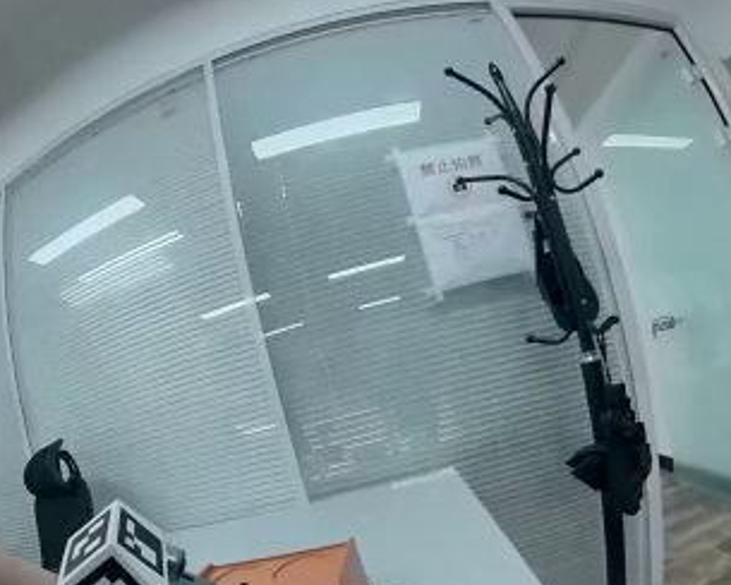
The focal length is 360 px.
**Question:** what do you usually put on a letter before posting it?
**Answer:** a stamp

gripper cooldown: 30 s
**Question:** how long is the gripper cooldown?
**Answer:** 30 s

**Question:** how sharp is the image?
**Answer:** a bit soft and blurry

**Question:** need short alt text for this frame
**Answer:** A coat stand in front of a glass office partition with paper notices taped to it.

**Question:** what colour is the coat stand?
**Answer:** black

**Question:** the depth at the orange box at (291, 574)?
**Answer:** 375 mm

